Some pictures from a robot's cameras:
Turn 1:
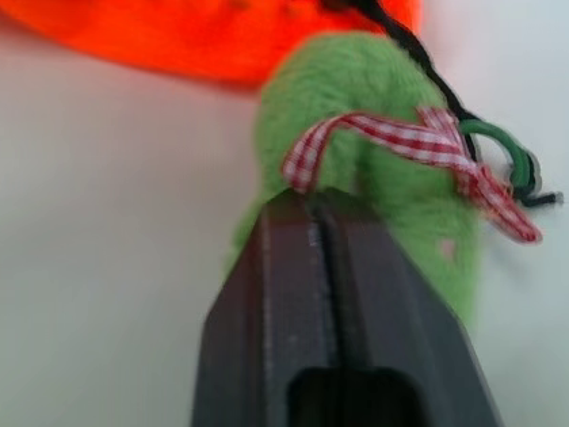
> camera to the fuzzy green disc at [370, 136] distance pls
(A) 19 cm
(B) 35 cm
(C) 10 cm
(C) 10 cm
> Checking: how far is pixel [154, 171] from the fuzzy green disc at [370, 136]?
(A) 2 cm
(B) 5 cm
(B) 5 cm
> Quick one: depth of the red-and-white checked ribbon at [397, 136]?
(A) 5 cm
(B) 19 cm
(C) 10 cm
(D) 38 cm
(C) 10 cm
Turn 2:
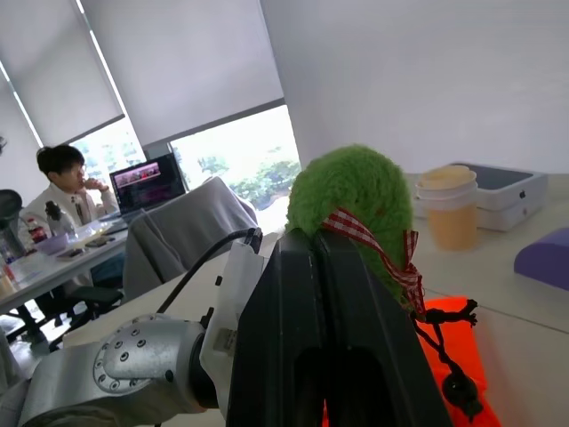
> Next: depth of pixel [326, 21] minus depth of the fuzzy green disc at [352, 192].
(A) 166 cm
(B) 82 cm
(B) 82 cm
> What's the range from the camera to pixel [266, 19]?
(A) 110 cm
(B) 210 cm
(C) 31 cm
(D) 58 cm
(A) 110 cm
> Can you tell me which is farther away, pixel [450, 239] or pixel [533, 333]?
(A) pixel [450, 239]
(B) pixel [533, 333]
(A) pixel [450, 239]
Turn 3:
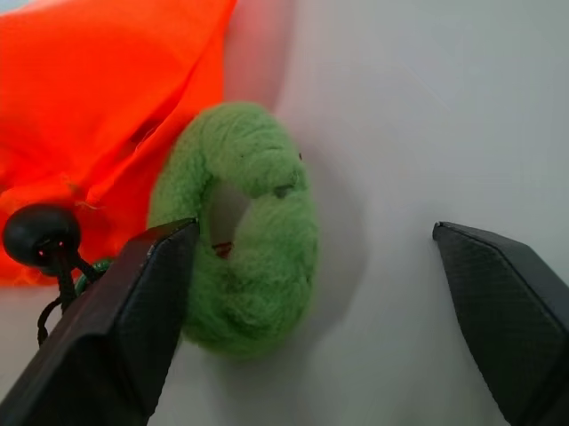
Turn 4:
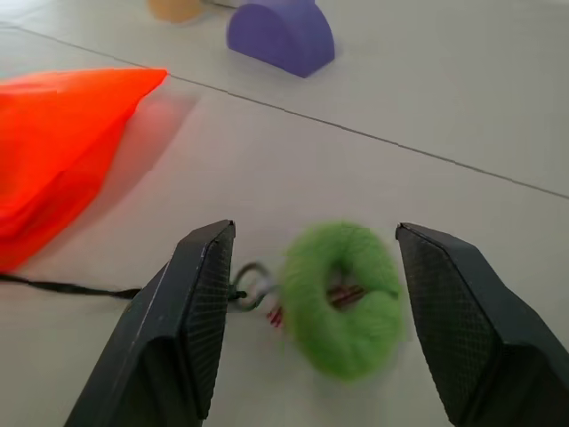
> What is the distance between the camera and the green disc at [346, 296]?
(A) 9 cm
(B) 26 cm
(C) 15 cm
(C) 15 cm
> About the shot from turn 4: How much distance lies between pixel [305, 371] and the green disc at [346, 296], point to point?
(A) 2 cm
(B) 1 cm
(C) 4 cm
(C) 4 cm
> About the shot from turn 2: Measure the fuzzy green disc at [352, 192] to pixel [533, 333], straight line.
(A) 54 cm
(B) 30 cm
(B) 30 cm
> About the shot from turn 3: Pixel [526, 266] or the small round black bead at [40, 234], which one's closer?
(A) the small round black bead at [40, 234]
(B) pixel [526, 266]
(B) pixel [526, 266]
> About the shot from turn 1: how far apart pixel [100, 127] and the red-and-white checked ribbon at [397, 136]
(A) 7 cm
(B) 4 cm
(A) 7 cm
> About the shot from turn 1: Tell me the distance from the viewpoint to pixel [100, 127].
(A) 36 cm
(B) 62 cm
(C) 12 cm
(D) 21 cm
(C) 12 cm
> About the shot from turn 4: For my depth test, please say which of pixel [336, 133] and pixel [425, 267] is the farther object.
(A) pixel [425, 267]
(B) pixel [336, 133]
(B) pixel [336, 133]
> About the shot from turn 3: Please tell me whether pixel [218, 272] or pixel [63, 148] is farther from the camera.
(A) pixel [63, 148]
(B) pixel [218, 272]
(A) pixel [63, 148]
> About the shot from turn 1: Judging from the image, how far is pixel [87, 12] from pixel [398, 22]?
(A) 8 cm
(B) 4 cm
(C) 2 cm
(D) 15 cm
(A) 8 cm
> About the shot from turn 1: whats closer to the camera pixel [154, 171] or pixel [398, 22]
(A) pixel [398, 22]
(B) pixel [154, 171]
(B) pixel [154, 171]
